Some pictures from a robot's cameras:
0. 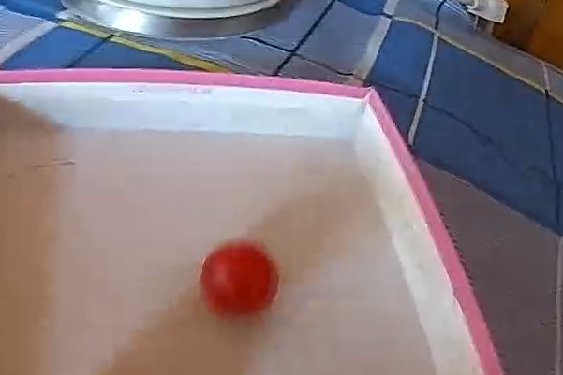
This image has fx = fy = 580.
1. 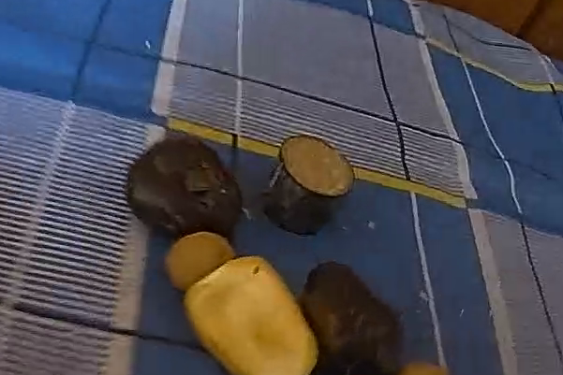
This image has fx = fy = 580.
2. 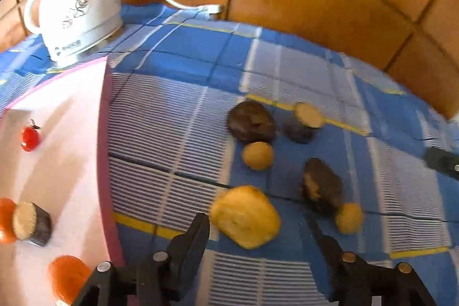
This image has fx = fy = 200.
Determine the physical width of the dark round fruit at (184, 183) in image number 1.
Best guess: 4.3 cm.
